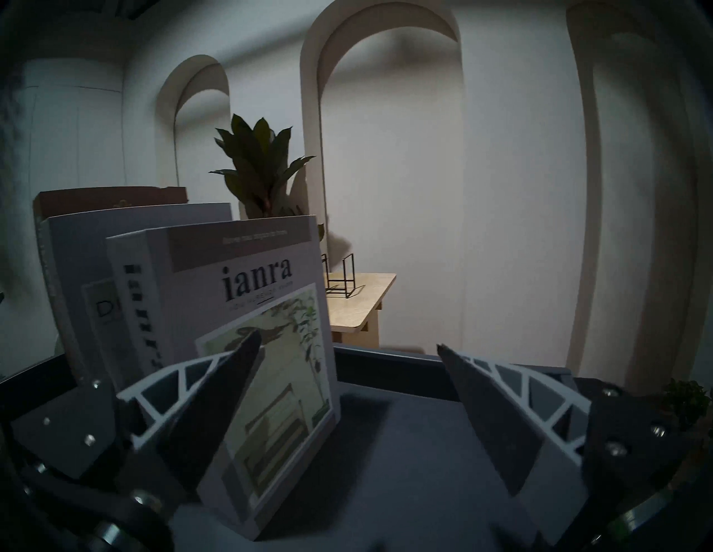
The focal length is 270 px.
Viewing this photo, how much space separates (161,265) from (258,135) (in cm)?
127.0

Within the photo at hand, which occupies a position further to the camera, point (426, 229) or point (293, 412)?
point (426, 229)

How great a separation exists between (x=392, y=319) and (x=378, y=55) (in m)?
1.476

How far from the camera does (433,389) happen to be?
1.011 ft

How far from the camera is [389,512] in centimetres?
18.4

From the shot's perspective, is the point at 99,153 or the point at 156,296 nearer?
the point at 156,296

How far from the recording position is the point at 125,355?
16.8 centimetres

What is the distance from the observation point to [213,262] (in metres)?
0.146

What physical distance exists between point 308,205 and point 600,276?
1.535 metres

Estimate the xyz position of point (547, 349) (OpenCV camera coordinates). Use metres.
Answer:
(0.903, 0.345, 1.157)

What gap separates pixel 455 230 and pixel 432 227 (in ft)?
0.389

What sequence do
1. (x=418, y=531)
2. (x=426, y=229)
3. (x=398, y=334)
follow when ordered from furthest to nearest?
(x=398, y=334), (x=426, y=229), (x=418, y=531)

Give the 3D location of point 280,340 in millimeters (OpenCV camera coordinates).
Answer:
(-53, 49, 198)

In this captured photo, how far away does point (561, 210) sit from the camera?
3.362ft

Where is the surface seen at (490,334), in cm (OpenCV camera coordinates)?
(65.4, 28.1, 124.4)

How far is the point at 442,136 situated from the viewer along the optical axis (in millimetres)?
1290

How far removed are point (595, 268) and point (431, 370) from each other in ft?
4.609

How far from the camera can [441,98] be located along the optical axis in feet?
4.090

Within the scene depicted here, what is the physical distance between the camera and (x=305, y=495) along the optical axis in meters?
0.202

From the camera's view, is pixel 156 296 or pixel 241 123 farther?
pixel 241 123

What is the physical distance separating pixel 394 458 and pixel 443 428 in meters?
0.063

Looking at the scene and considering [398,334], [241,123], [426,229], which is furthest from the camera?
[398,334]

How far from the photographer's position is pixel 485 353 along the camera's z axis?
127.2 cm
